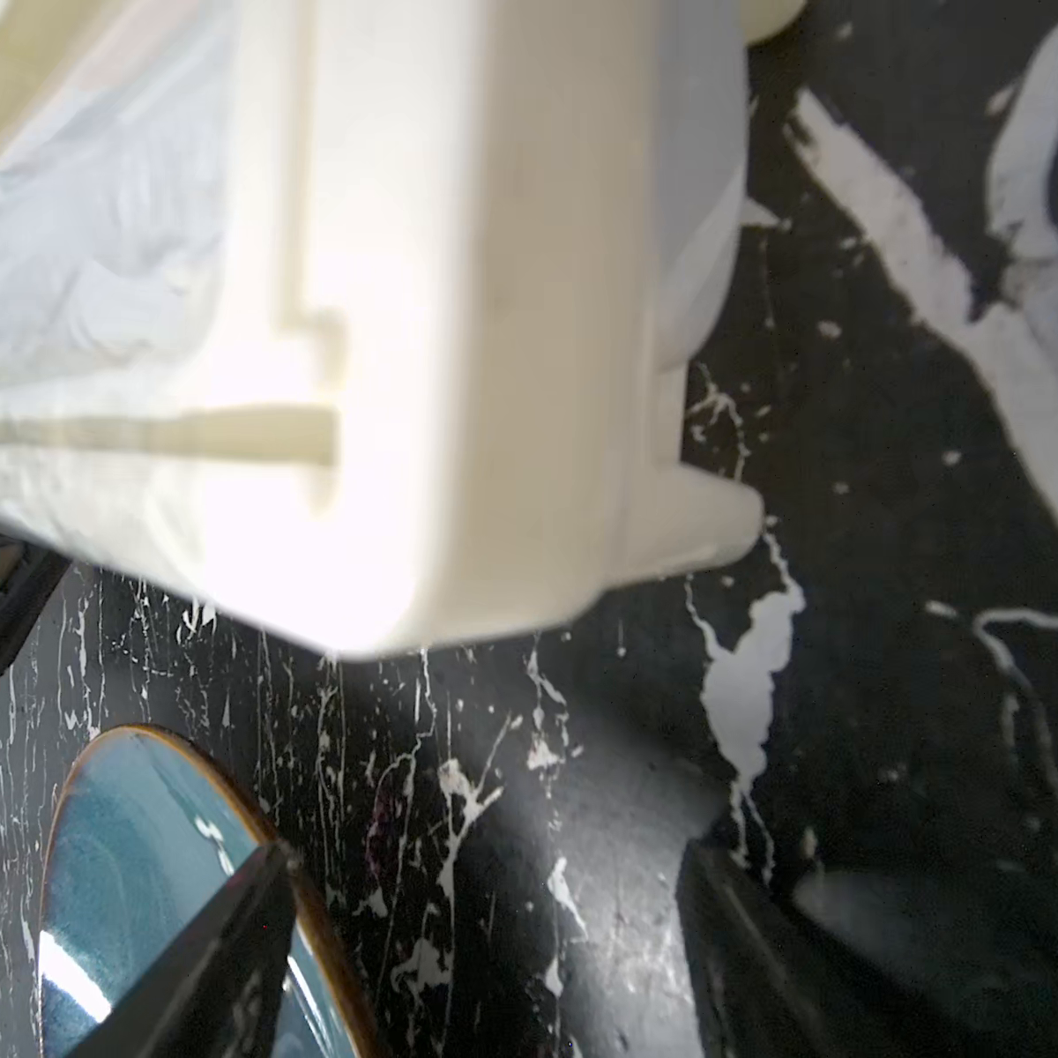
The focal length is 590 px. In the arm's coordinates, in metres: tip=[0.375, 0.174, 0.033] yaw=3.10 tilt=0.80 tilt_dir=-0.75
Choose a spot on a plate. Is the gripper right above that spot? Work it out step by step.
Plate: pixel (160, 828)
Going straight down, the gripper lands at: (566, 825)
Error right in the picture ≈ -0.120 m
Error up in the picture ≈ -0.026 m
Picture right, in the arm's axes = (cos(yaw), sin(yaw)) = (cos(3.10), sin(3.10)) = (-0.999, 0.042)
Picture up, in the arm's axes = (-sin(yaw), cos(yaw)) = (-0.042, -0.999)
Move = error right · picture right + error up · picture up = -0.120 · (-0.999, 0.042) + (-0.026) · (-0.042, -0.999) = (0.121, 0.021) m
Goal = tip + move = (0.375, 0.174) + (0.121, 0.021) = (0.496, 0.195) m
Length of the move = √(0.121² + 0.021²) = 0.123 m
Lined up (within 0.02 m)? 0.123 ≥ 0.02, so no
